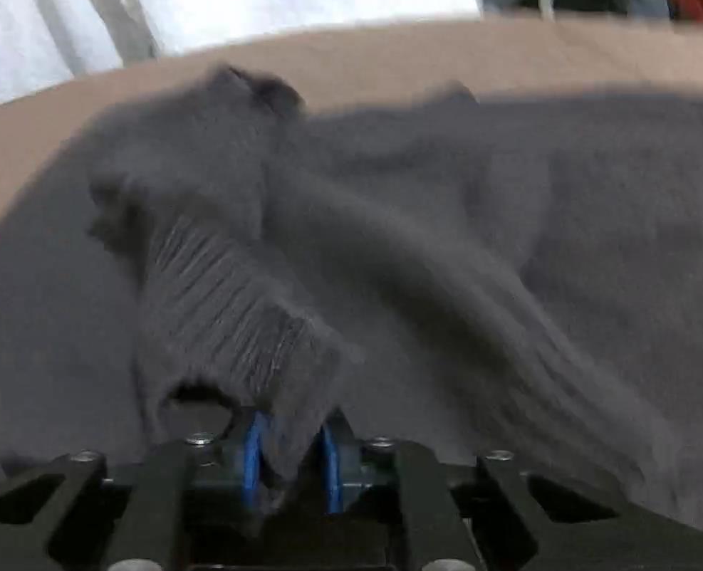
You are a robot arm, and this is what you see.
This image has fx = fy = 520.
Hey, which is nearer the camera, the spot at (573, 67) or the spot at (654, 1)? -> spot at (573, 67)
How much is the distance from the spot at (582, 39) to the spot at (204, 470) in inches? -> 19.8
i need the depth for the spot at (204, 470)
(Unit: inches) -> 3.5
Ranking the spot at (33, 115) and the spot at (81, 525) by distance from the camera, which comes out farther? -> spot at (33, 115)
